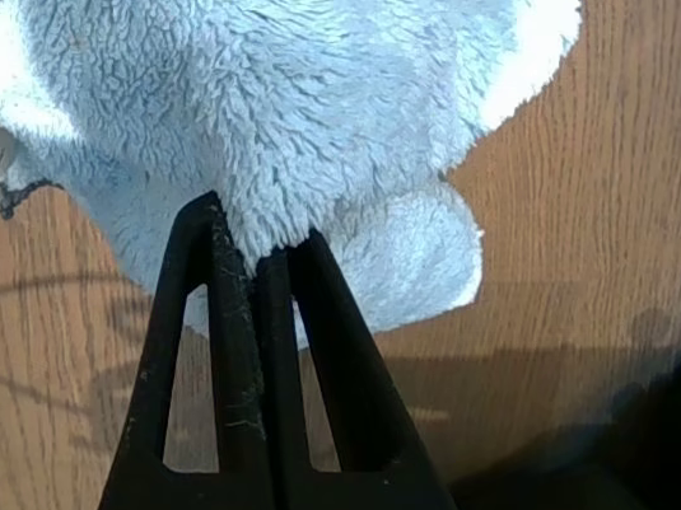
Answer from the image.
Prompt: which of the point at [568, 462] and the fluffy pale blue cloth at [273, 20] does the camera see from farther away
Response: The more distant is the point at [568, 462].

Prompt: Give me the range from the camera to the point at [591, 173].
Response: I'd estimate 519 mm.

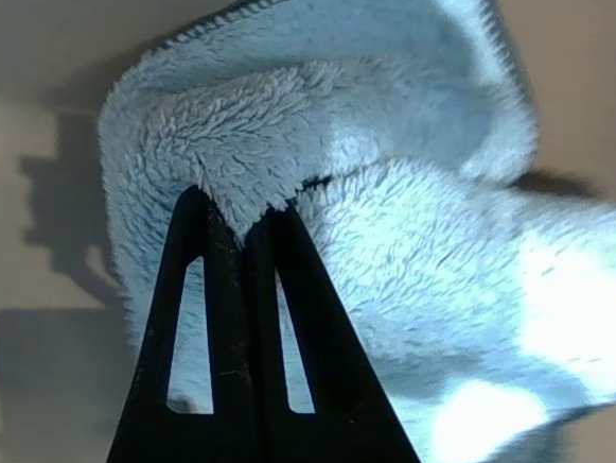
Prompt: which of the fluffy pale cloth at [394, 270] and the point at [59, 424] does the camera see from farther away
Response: The more distant is the point at [59, 424].

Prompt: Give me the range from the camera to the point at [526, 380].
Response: I'd estimate 204 mm.

